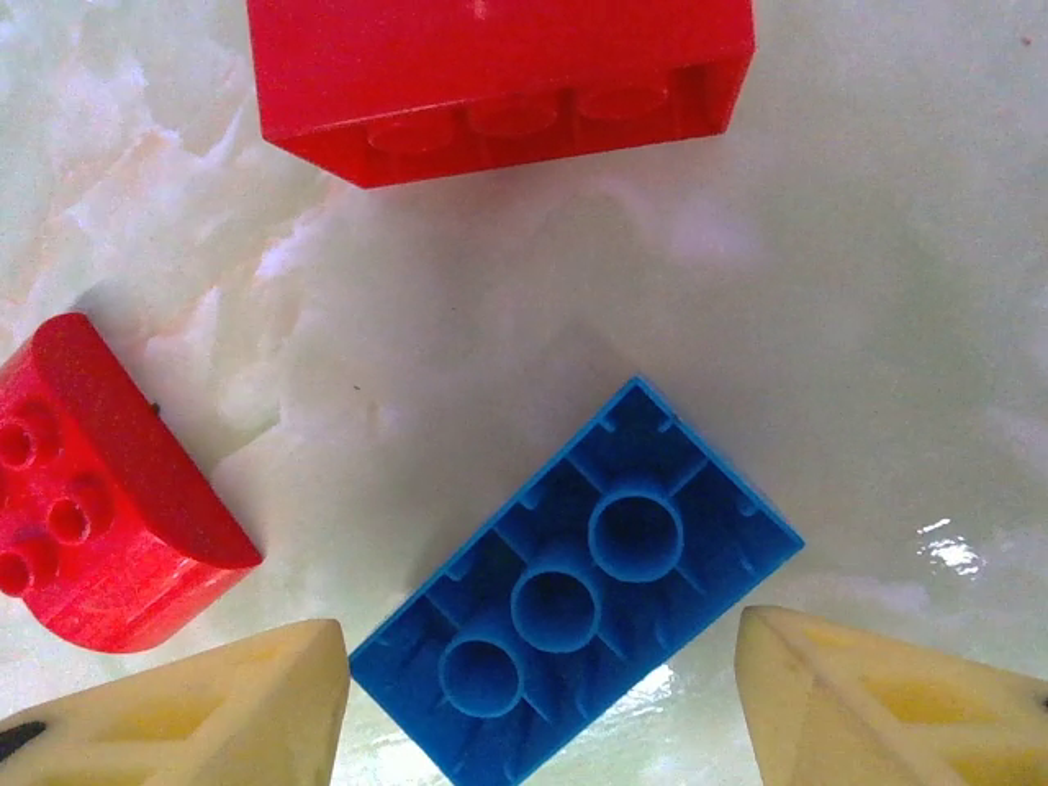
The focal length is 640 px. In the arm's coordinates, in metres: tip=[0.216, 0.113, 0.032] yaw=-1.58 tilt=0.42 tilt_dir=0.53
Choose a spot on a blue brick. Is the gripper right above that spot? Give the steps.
Blue brick: pixel (575, 608)
Going straight down, the gripper lands at: (540, 643)
Error right in the image ≈ 0.005 m
Error up in the image ≈ 0.005 m
Image right, in the arm's axes = (cos(yaw), sin(yaw)) = (cos(-1.58), sin(-1.58)) = (-0.009, -1.000)
Image up, in the arm's axes = (-sin(yaw), cos(yaw)) = (1.000, -0.009)
Move = error right * image right + error up * image up = 0.005 * (-0.009, -1.000) + 0.005 * (1.000, -0.009) = (0.005, -0.005) m
Goal = tip + move = (0.216, 0.113) + (0.005, -0.005) = (0.221, 0.108) m
Length of the move = sqrt(0.005^2 + (-0.005)^2) = 0.007 m
Lined up (within 0.02 m)? 0.007 < 0.02, so yes
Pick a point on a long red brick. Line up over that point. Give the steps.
Long red brick: pixel (492, 76)
Going straight down, the gripper lands at: (540, 643)
Error right in the image ≈ -0.002 m
Error up in the image ≈ 0.077 m
Image right, in the arm's axes = (cos(yaw), sin(yaw)) = (cos(-1.58), sin(-1.58)) = (-0.009, -1.000)
Image up, in the arm's axes = (-sin(yaw), cos(yaw)) = (1.000, -0.009)
Move = error right * image right + error up * image up = -0.002 * (-0.009, -1.000) + 0.077 * (1.000, -0.009) = (0.077, 0.001) m
Goal = tip + move = (0.216, 0.113) + (0.077, 0.001) = (0.293, 0.114) m
Length of the move = sqrt(0.077^2 + 0.001^2) = 0.077 m
Lined up already (within 0.02 m)? 0.077 >= 0.02, so no
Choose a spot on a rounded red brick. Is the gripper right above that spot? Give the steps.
Rounded red brick: pixel (100, 500)
Going straight down, the gripper lands at: (540, 643)
Error right in the image ≈ -0.077 m
Error up in the image ≈ 0.019 m
Image right, in the arm's axes = (cos(yaw), sin(yaw)) = (cos(-1.58), sin(-1.58)) = (-0.009, -1.000)
Image up, in the arm's axes = (-sin(yaw), cos(yaw)) = (1.000, -0.009)
Move = error right * image right + error up * image up = -0.077 * (-0.009, -1.000) + 0.019 * (1.000, -0.009) = (0.020, 0.077) m
Goal = tip + move = (0.216, 0.113) + (0.020, 0.077) = (0.236, 0.190) m
Length of the move = sqrt(0.020^2 + 0.077^2) = 0.080 m
Lined up (within 0.02 m)? 0.080 >= 0.02, so no
